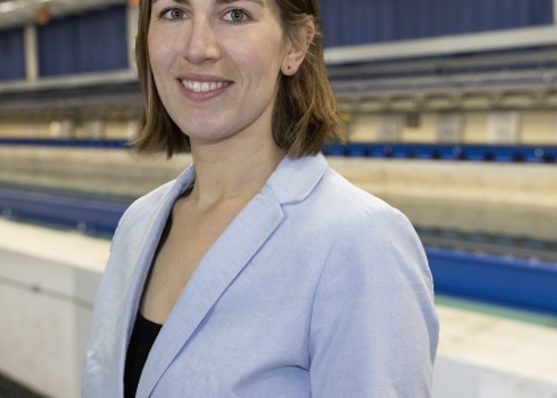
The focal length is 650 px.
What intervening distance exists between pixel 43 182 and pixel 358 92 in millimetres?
3354

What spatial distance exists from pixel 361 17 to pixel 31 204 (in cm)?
322

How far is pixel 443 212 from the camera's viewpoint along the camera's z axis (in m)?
4.12

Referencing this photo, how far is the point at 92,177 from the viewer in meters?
6.94

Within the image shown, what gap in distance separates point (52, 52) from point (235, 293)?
8903 millimetres

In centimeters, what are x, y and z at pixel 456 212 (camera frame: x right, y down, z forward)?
(109, 8, 412)

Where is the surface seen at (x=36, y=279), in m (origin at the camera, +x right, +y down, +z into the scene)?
(-1.21, 0.40, 3.19)

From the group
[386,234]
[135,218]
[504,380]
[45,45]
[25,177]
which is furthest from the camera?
[45,45]

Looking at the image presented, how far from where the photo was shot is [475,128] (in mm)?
4821

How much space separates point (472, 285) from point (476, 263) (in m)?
0.12

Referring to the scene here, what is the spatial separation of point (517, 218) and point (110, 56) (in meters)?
5.79

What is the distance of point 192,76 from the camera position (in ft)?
2.92

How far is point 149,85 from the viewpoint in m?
1.14

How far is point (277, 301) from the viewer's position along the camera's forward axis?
0.82 m

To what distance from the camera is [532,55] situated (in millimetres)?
4265

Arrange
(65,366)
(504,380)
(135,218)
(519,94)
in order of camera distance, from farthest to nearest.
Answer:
(519,94) > (65,366) > (504,380) > (135,218)

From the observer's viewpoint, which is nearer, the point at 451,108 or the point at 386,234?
the point at 386,234

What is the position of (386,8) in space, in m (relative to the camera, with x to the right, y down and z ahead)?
(0.91, -1.61, 5.57)

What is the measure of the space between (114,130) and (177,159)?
5.53 feet

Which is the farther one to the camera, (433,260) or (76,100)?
(76,100)

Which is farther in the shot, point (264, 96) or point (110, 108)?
point (110, 108)

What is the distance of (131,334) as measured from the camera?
1012 mm

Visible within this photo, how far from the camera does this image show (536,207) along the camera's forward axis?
13.8ft
